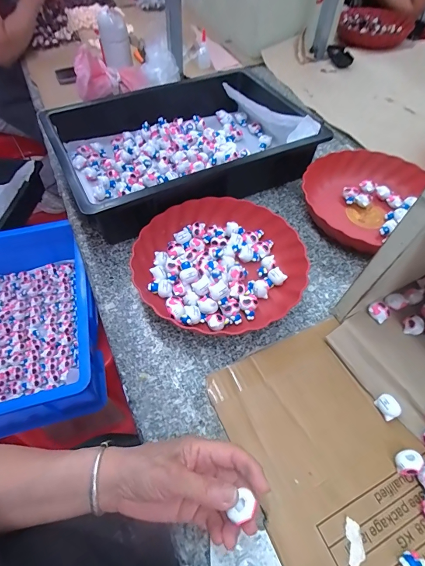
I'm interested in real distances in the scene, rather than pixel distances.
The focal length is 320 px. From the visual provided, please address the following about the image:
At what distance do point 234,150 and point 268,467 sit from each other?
0.553 meters

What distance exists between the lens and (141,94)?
0.647m

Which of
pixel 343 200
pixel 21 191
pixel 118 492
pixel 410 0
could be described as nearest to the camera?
pixel 118 492

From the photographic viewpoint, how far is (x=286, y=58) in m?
0.928

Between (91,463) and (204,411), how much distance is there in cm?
13.4

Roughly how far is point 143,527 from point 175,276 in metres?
0.324

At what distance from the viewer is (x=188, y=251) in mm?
494

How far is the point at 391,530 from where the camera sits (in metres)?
0.308

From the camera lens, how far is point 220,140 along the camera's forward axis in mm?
659

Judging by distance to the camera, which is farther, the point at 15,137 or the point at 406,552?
the point at 15,137

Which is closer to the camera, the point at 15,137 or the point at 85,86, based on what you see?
the point at 85,86

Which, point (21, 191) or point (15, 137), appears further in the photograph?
point (15, 137)

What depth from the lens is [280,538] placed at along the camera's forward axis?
30.2cm

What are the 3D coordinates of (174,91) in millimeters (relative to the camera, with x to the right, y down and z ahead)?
(-80, -403, 668)

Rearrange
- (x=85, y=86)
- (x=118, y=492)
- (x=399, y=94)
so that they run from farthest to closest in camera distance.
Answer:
1. (x=399, y=94)
2. (x=85, y=86)
3. (x=118, y=492)

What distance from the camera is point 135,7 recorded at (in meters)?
1.152

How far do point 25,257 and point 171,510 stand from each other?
67.1 centimetres

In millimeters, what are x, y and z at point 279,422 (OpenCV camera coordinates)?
(75, 158, 360)

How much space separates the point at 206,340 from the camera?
431 mm

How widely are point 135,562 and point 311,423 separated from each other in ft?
0.831

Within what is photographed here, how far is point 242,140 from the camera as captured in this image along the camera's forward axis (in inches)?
27.02

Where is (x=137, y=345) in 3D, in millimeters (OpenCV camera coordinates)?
(-101, 84, 428)

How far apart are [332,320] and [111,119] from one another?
0.584 meters
